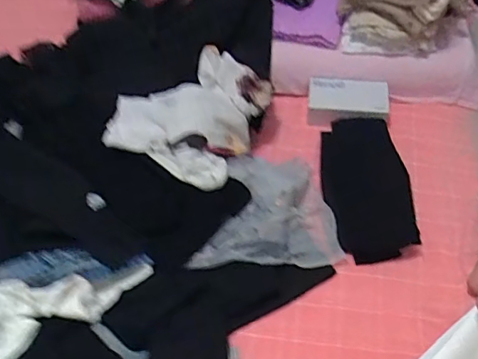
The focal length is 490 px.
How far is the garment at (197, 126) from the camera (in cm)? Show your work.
Endpoints: (119, 95), (245, 154)
True span ~ 28.2 cm
Apparent span = sqrt((245 - 119)**2 + (154 - 95)**2) = 139 px
Distance from the camera = focal length * true span / apparent span = 490 * 28.2 / 139 = 99.4 cm
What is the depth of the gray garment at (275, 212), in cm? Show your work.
Endpoints: (191, 256), (345, 256)
True span ~ 30.7 cm
Apparent span = 345 - 191 = 154 px
Distance from the camera = focal length * true span / apparent span = 490 * 30.7 / 154 = 97.7 cm
